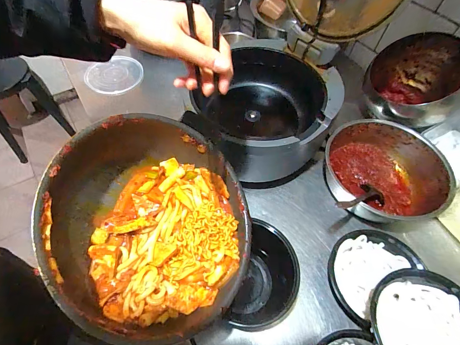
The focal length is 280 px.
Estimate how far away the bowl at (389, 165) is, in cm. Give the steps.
Opposite edges: (323, 173), (453, 173)
Actual span ~ 28.4 cm
Span in the image = 453 - 323 = 130 px
Depth = focal length * actual span / span in the image = 280 * 28.4 / 130 = 61.2 cm
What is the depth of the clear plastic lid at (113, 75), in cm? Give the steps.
Opposite edges: (88, 87), (142, 65)
Actual span ~ 18.0 cm
Span in the image = sqrt((142 - 88)**2 + (87 - 65)**2) = 58 px
Depth = focal length * actual span / span in the image = 280 * 18.0 / 58 = 86.9 cm
